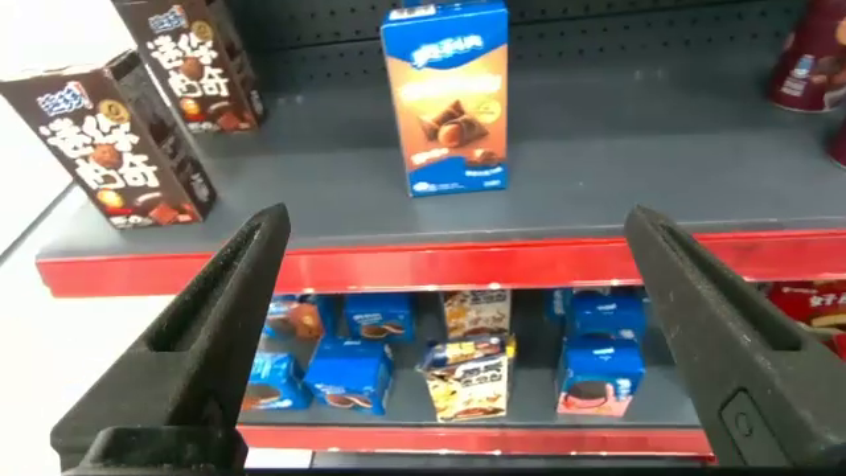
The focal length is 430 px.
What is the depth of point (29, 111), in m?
0.324
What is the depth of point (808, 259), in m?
0.335
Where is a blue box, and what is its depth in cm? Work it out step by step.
Position in the image: (447, 98)
Edge pixels: (393, 100), (506, 96)
Apparent size = sqrt((506 - 393)^2 + (100 - 96)^2) = 113 px
Physical size: about 8.5 cm
Depth = focal length * physical size / apparent size = 430 * 8.5 / 113 = 32.3 cm
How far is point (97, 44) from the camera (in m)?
0.549
